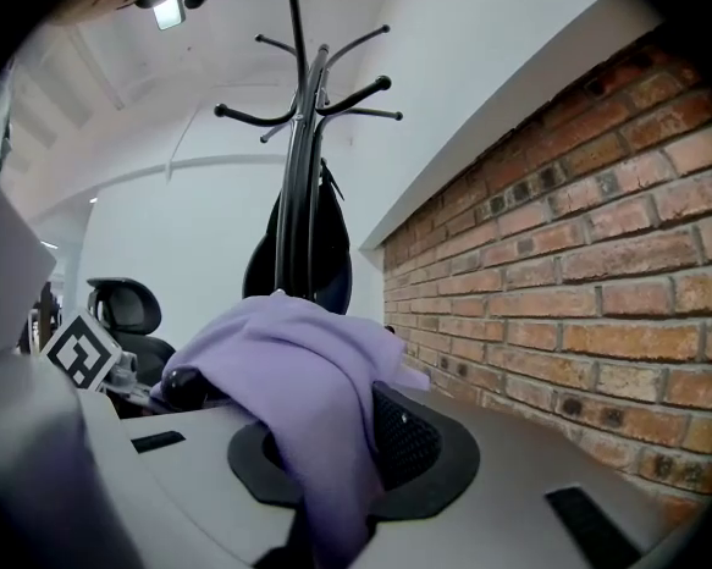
| depth at the point at column 418, row 343 | 65.8 centimetres. |
| the point at column 352, row 307 or the point at column 269, row 133 nearer camera | The point at column 269, row 133. |
| the point at column 366, row 311 depth (from camera) | 101.1 centimetres. |
| camera-to-point at column 356, row 294 distance | 101.5 centimetres. |
| d(the point at column 356, row 294, the point at column 418, row 343) | 45.9 centimetres. |
| the point at column 210, row 176 depth from viewpoint | 101.5 centimetres. |
